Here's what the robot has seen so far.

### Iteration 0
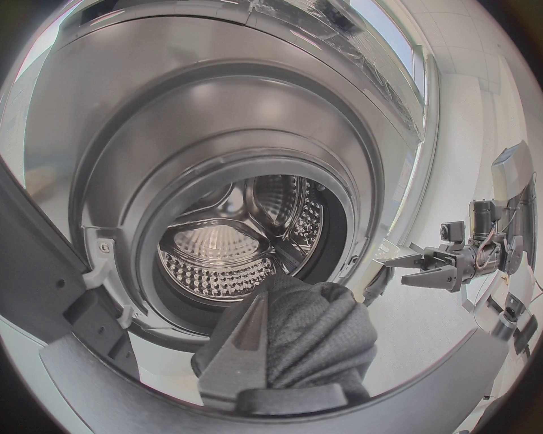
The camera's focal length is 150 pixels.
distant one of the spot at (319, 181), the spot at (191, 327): the spot at (191, 327)
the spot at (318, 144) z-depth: 14 cm
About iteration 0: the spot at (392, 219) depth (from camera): 28 cm

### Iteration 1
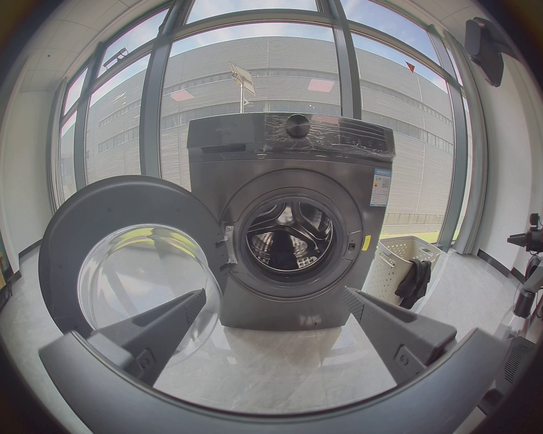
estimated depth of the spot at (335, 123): 32 cm
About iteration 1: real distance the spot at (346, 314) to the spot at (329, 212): 49 cm
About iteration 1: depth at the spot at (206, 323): 27 cm

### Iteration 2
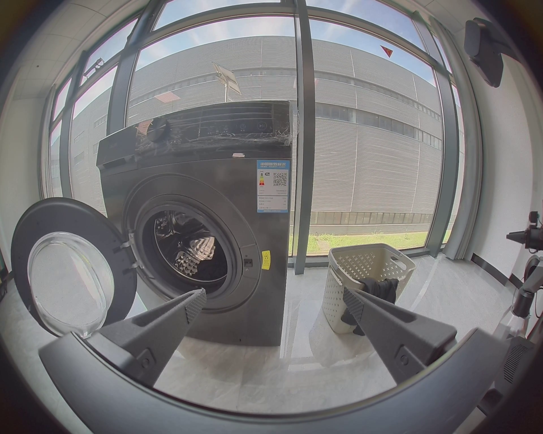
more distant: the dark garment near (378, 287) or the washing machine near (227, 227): the dark garment
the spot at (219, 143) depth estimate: 26 cm
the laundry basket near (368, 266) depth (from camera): 71 cm
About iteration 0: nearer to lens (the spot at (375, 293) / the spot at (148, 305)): the spot at (148, 305)

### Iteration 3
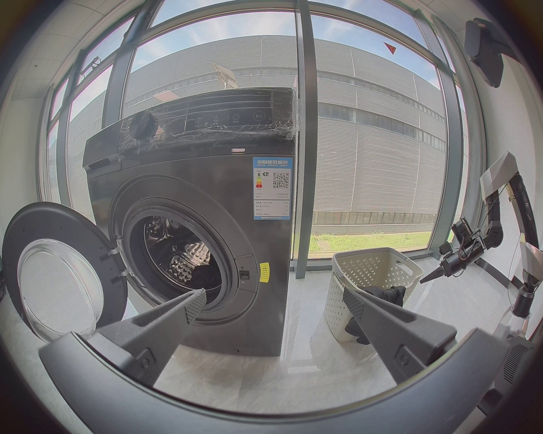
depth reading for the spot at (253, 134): 22 cm
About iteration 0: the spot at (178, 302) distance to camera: 19 cm
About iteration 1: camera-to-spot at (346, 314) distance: 53 cm
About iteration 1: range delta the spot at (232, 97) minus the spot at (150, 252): 63 cm
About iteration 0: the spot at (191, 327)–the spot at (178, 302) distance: 5 cm
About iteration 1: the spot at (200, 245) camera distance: 33 cm
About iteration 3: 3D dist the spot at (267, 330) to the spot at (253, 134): 51 cm
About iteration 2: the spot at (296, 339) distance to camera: 54 cm
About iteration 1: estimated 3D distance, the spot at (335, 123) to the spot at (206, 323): 58 cm
